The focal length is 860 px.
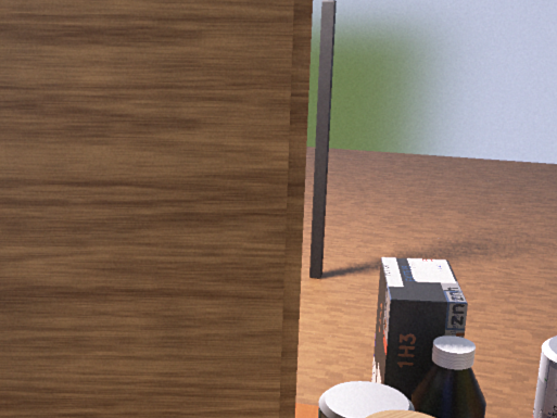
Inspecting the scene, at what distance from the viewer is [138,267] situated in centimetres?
33.4

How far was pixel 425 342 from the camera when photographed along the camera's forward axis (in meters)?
0.67

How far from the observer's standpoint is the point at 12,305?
335 millimetres

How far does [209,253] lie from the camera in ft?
1.10

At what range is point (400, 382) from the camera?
68.2 cm

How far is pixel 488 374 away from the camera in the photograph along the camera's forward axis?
7.712 ft

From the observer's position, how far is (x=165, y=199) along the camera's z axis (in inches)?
12.87

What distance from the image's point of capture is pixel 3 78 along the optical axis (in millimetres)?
311

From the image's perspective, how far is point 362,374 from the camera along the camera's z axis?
7.615ft
